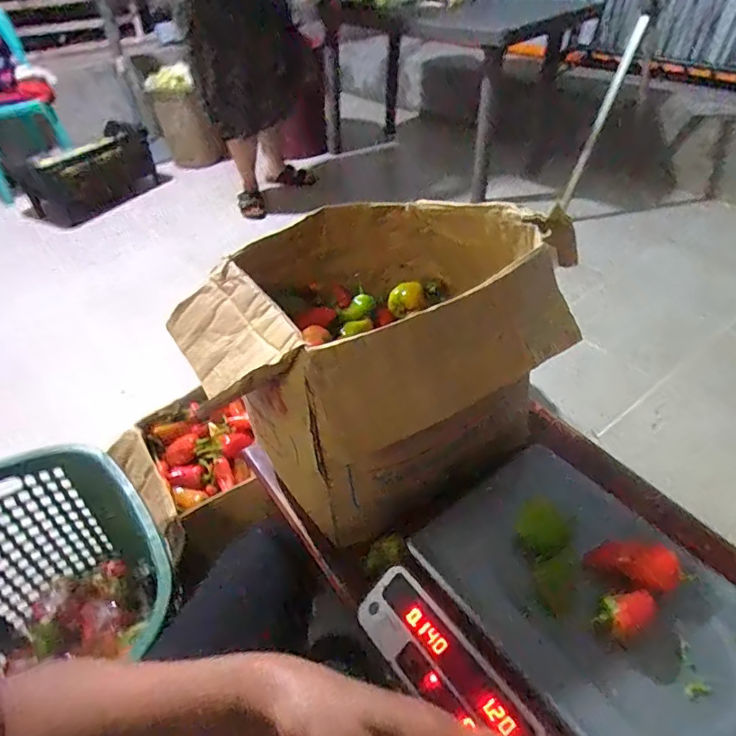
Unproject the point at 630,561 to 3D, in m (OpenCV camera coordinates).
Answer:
(0.262, 0.194, 0.510)

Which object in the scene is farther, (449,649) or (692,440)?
(692,440)

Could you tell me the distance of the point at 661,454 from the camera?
4.216 ft

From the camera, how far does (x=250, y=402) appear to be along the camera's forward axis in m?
0.614

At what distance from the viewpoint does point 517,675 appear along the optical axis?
0.480 m

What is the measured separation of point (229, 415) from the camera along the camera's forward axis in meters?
1.012

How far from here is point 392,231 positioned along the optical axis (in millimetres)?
771

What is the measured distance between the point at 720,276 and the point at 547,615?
186.0 centimetres

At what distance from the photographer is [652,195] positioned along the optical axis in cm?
250.9

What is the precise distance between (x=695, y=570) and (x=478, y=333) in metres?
0.322

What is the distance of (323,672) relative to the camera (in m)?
0.282

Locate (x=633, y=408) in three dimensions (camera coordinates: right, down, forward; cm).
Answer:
(73.1, 11.0, 140.0)

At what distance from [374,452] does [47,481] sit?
1.984 feet

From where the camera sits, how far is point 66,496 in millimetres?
858

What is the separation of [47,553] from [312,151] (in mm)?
2374

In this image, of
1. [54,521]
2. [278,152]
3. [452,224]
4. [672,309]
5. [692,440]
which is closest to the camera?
[452,224]

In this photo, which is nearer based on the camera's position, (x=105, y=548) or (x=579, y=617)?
(x=579, y=617)

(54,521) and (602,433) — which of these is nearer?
(54,521)

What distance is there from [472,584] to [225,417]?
0.614 m

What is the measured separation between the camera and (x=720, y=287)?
1.826m

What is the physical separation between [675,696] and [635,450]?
94.2 cm

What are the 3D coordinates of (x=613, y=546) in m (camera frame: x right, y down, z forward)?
(0.251, 0.182, 0.521)

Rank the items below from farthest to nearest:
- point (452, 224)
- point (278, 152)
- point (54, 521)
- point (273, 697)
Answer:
point (278, 152)
point (54, 521)
point (452, 224)
point (273, 697)
